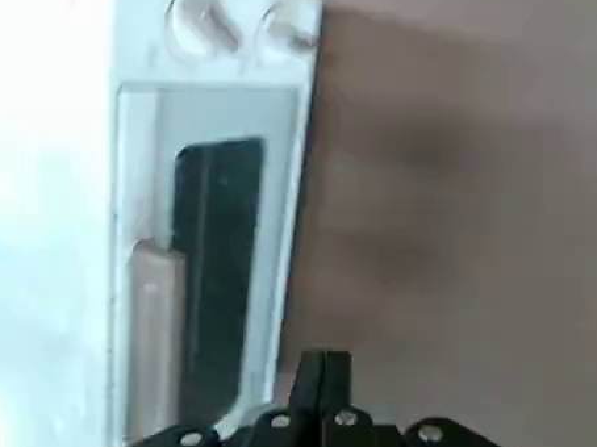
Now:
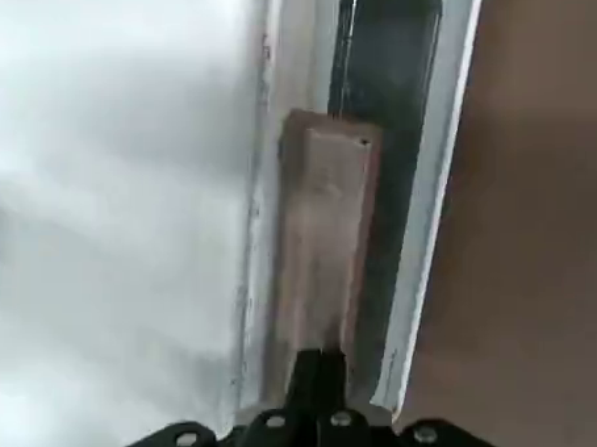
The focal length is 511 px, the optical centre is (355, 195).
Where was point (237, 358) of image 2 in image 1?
[111, 379]
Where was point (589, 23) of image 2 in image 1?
[392, 135]
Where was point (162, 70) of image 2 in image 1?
[64, 217]
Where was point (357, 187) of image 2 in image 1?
[173, 283]
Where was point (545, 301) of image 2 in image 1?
[375, 329]
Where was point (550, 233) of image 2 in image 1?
[375, 280]
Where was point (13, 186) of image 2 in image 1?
out of view
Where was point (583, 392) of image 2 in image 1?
[403, 396]
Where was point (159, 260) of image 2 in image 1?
[66, 321]
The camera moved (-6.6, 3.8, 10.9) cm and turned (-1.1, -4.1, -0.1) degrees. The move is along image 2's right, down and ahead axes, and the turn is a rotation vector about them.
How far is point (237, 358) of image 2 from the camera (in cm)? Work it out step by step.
Same point in image 1: (111, 379)
Lens distortion: small
Corrected for the turn = (111, 379) rotated by (1.1, 4.1, 0.1) degrees = (156, 362)
Disparity in x = 156 - 237 = -81 px
Pixels from centre = 156 - 355 = -199 px
Depth = (focal length * move right - pixels from centre * move ahead) / disparity = (511 * (-6.6) - (-199) * 10.9) / (-81) = (-3372.6 - (-2169.1)) / (-81) = -1203.5 / (-81) = 14.9 cm
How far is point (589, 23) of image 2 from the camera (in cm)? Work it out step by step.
Same point in image 1: (392, 135)
Lens distortion: small
Corrected for the turn = (392, 135) rotated by (1.1, 4.1, 0.1) degrees = (429, 125)
Disparity in x = 429 - 589 = -160 px
Pixels from centre = 429 - 355 = 74 px
Depth = (focal length * move right - pixels from centre * move ahead) / disparity = (511 * (-6.6) - 74 * 10.9) / (-160) = (-3372.6 - 806.6) / (-160) = -4179.2 / (-160) = 26.1 cm
